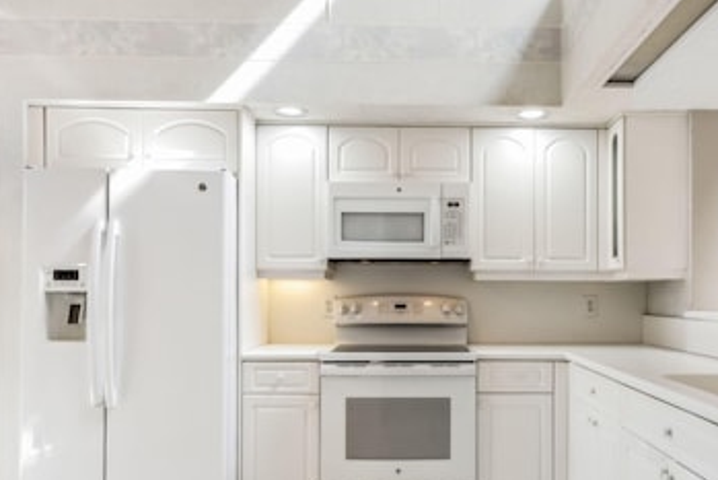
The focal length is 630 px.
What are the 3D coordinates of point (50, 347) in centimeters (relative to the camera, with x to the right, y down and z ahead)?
(-136, 49, 295)

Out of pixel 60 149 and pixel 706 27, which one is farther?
pixel 60 149

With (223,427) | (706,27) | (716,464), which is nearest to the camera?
(716,464)

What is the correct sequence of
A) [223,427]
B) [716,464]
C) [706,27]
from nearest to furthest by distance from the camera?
[716,464], [706,27], [223,427]

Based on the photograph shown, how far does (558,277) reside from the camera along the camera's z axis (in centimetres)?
335

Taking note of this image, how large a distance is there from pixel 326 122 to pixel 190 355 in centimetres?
138

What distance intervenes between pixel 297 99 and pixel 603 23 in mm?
1470

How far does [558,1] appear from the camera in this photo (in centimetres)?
317

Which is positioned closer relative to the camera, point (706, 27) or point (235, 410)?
point (706, 27)

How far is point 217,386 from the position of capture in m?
2.91

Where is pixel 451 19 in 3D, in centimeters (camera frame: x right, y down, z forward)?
(47, -107, 322)

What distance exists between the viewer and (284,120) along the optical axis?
344 centimetres

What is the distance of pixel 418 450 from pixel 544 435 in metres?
0.63

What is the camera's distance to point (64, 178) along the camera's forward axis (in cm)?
301

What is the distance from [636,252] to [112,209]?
2.47 meters

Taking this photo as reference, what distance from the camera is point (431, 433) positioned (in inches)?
118

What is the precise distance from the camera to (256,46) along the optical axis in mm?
3295

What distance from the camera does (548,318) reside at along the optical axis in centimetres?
361

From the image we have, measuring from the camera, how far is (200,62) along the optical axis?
330 centimetres

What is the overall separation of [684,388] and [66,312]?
8.45ft

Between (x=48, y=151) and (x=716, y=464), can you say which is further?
(x=48, y=151)

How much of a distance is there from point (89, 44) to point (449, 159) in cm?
184

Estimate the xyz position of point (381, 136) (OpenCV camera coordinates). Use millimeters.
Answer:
(133, -534, 3436)
